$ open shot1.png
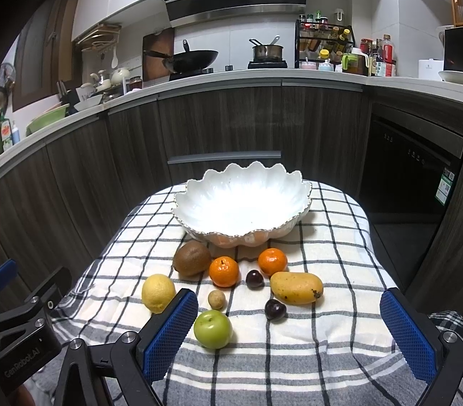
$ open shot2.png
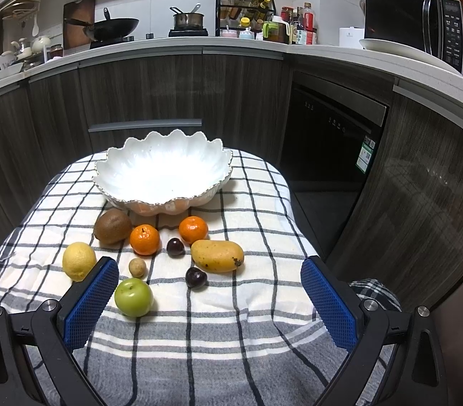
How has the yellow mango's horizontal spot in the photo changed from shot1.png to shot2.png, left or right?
Left
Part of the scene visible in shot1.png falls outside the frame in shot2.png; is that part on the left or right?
Left
